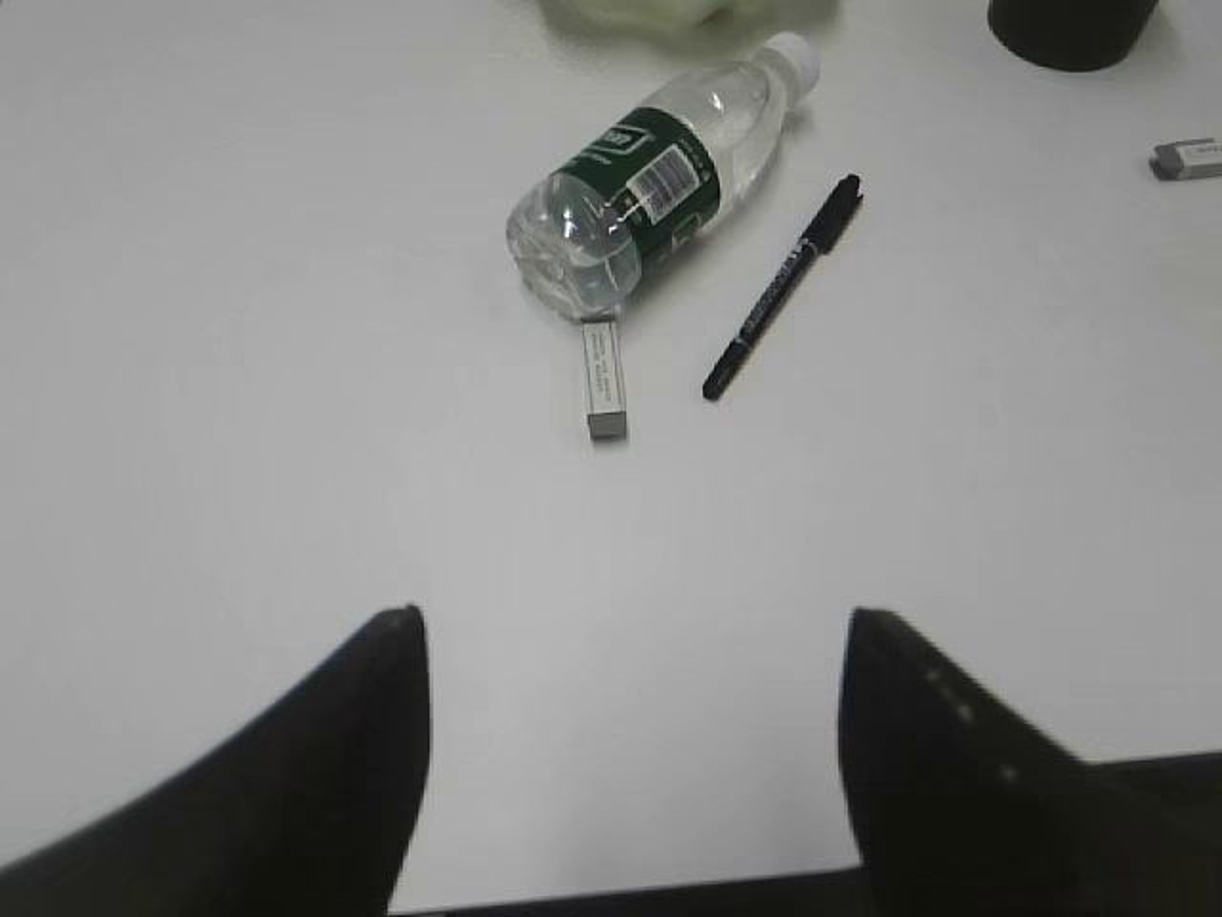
The bottle at x=663, y=176 measures 0.06 meters across.
The distance from the camera to the pen holder at x=1054, y=33 is 0.46 meters.
Seen from the camera, the black pen lies at a depth of 0.41 meters.
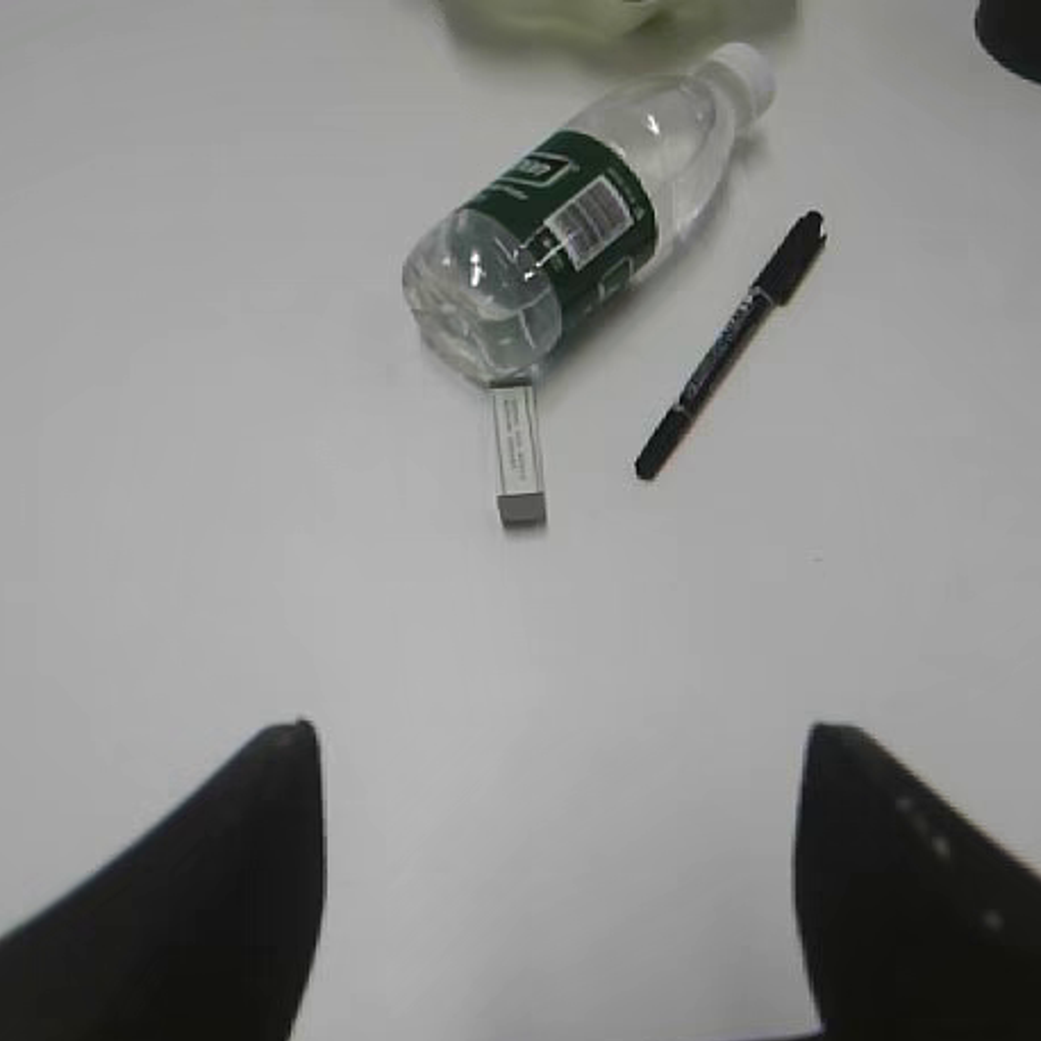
The distance from the camera to the eraser at x=514, y=403 is 0.39 meters.
Seen from the camera, the bottle at x=503, y=278 lies at a depth of 0.36 meters.
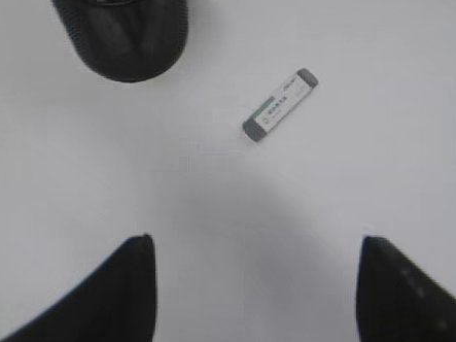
The distance from the camera to the eraser at x=293, y=91 is 0.32 meters.
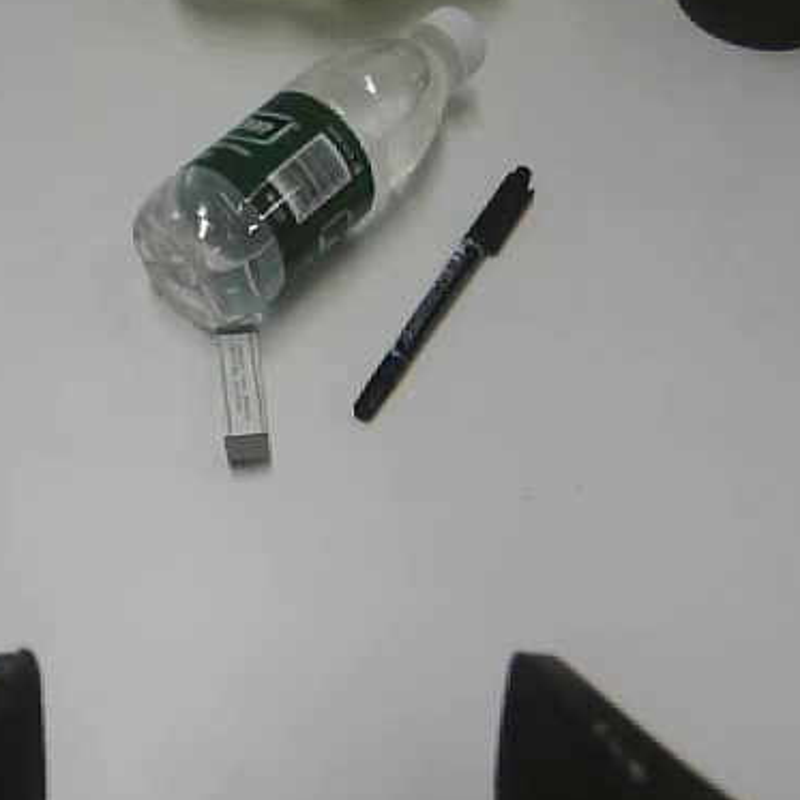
The distance from the camera to the eraser at x=241, y=367 is 0.38 meters.
